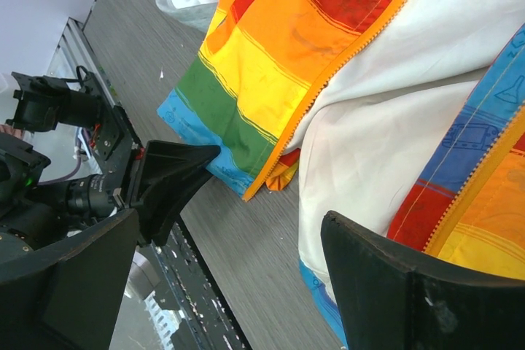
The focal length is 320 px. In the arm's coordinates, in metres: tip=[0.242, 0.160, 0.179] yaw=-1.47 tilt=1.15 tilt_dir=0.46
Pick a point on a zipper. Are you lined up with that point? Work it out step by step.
Zipper: pixel (361, 43)
Going straight down, the gripper lands at: (348, 222)
Offset right in the picture ≈ 0.034 m
Offset up in the picture ≈ 0.137 m
Picture right, in the arm's axes = (cos(yaw), sin(yaw)) = (cos(-1.47), sin(-1.47)) = (0.101, -0.995)
Picture up, in the arm's axes = (-sin(yaw), cos(yaw)) = (0.995, 0.101)
Move = offset right * picture right + offset up * picture up = 0.034 * (0.101, -0.995) + 0.137 * (0.995, 0.101) = (0.140, -0.020) m
Goal = tip + move = (0.242, 0.160) + (0.140, -0.020) = (0.382, 0.140) m
Length of the move = sqrt(0.140^2 + (-0.020)^2) = 0.141 m
Lined up (within 0.02 m)? 0.141 >= 0.02, so no
